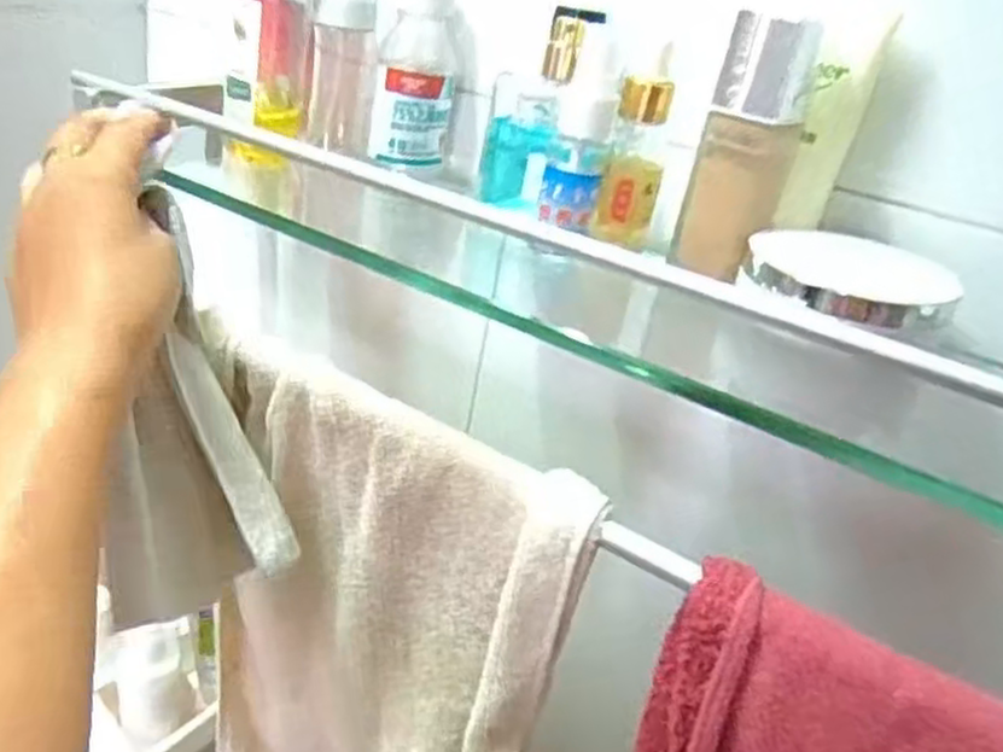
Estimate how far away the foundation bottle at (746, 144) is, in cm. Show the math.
Edge pixels: (784, 17), (710, 278)
Real size ≈ 10.8 cm
Size in the image = √((784 − 710)² + (278 − 17)²) = 271 px
Focal length ≈ 910 px
Distance = focal length × real size / size in the image = 910 × 10.8 / 271 = 36.3 cm
